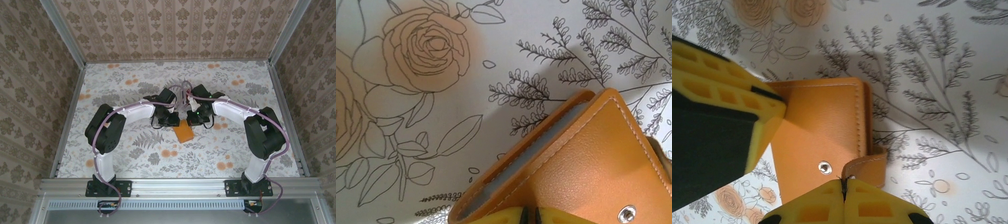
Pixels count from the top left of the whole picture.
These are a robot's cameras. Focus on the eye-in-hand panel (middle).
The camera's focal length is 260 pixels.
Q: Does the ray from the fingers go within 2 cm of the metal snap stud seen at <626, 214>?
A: Nope.
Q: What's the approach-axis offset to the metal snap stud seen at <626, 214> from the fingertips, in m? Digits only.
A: 0.013
